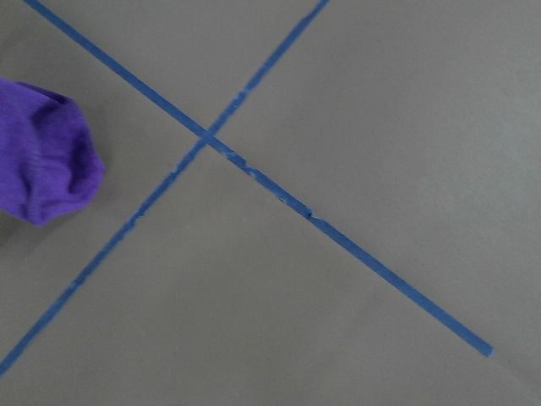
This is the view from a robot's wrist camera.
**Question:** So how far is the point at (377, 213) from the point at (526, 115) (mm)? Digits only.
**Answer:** 175

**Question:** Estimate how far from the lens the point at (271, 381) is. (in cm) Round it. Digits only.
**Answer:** 34

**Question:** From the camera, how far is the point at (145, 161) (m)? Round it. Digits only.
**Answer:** 0.38

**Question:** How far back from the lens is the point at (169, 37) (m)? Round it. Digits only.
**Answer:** 0.41

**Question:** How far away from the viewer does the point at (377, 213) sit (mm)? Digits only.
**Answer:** 361

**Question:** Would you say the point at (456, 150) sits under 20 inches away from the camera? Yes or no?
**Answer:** Yes

